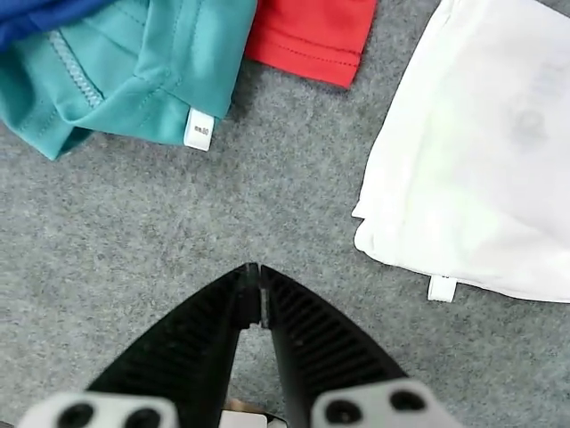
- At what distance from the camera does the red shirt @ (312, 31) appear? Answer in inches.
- 8.2in, roughly.
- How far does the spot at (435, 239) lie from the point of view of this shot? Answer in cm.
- About 25.0cm.
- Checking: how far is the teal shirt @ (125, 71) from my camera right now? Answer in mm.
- I'd estimate 165mm.
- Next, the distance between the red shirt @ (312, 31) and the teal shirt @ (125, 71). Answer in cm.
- Close to 9.7cm.
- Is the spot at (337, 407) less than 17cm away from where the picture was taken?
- yep
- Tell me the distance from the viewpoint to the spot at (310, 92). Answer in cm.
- Approximately 22.1cm.
